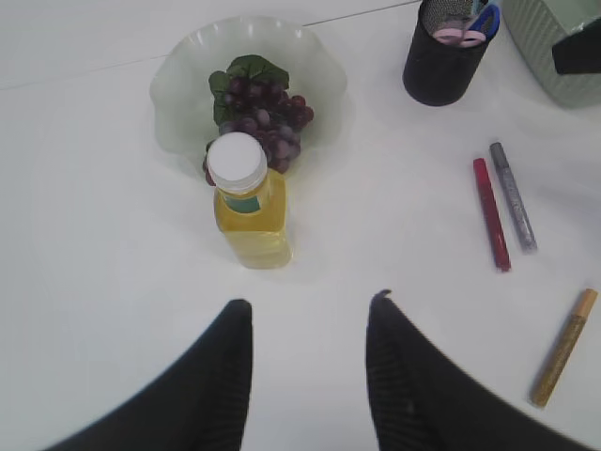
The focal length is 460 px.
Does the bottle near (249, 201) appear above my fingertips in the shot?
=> yes
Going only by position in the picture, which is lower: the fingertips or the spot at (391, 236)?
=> the fingertips
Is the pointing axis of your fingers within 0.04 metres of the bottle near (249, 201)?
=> no
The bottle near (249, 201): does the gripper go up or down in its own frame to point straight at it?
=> down
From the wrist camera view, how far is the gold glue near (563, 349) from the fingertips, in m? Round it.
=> 0.42 metres
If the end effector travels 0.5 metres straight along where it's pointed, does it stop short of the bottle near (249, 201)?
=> no
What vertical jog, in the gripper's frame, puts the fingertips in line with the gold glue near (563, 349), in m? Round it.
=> 0.21 metres down
